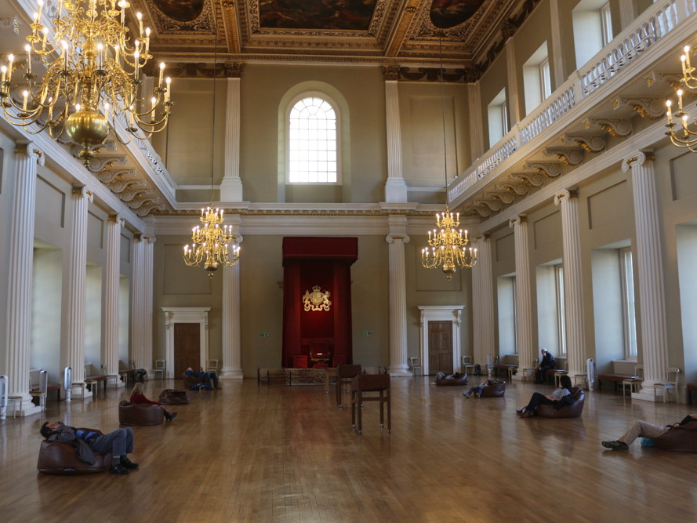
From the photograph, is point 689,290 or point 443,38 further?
point 443,38

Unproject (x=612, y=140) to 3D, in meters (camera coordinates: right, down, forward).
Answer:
(5.85, -2.68, 13.41)

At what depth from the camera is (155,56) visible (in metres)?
21.3

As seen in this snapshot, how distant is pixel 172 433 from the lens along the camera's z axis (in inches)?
341

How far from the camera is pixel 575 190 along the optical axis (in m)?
15.1

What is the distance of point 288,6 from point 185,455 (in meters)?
16.5

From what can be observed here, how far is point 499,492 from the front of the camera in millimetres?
5343

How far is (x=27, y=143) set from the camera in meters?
10.8

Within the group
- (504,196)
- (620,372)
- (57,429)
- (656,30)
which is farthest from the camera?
(504,196)

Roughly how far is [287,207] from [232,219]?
6.39 ft

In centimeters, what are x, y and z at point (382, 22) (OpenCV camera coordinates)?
(116, -811, 2030)

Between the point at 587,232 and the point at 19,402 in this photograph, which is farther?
the point at 587,232

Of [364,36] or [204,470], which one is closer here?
[204,470]

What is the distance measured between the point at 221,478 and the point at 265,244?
15439mm

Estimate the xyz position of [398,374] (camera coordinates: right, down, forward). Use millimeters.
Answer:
(1704, 3847, 20413)

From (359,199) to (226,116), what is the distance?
561cm

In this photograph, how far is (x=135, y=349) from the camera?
19.4 m

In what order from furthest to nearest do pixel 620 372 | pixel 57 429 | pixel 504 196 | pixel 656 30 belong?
pixel 504 196
pixel 620 372
pixel 656 30
pixel 57 429

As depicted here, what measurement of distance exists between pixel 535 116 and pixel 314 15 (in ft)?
30.2

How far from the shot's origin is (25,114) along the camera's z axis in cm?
593

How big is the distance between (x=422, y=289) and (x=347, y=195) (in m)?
4.34

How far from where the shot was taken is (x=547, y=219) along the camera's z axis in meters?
16.9

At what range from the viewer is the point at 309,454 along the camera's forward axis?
7.13m
